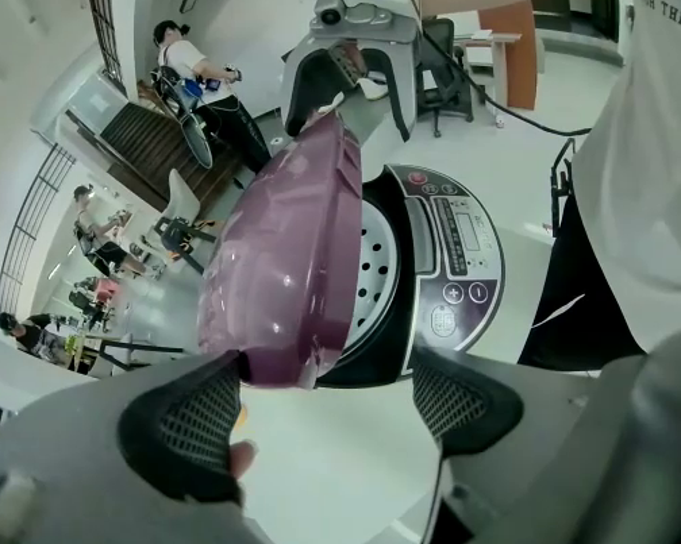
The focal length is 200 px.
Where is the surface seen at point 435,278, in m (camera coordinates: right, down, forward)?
(0.073, 0.006, 0.151)

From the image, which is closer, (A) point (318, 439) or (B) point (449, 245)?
(B) point (449, 245)

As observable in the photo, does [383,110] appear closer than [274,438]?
No

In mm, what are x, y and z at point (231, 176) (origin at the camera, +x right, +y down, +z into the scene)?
(-1601, -1408, 2555)

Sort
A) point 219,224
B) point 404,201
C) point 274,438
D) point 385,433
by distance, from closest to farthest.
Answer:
point 404,201 → point 385,433 → point 274,438 → point 219,224

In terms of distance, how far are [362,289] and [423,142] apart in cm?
183.4

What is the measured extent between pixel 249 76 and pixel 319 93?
14.068 ft

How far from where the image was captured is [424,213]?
176 millimetres

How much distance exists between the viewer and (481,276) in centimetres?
14.6

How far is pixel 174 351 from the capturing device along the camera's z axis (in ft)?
4.21

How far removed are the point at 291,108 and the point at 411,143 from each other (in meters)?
1.84

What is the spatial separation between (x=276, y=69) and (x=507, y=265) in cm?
391.3

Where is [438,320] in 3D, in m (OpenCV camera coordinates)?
(0.071, 0.036, 0.140)

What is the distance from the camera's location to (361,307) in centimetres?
24.2

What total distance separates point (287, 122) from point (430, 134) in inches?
75.24

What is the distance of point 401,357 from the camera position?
14.9 centimetres

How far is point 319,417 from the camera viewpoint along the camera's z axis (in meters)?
0.34

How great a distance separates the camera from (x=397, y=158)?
60.87 inches

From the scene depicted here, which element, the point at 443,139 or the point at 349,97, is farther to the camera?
the point at 349,97

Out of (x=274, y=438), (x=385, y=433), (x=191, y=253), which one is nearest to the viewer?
(x=385, y=433)

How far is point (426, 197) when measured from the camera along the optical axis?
18.5 cm

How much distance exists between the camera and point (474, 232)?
0.16 metres

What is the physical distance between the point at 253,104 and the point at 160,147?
2.07m
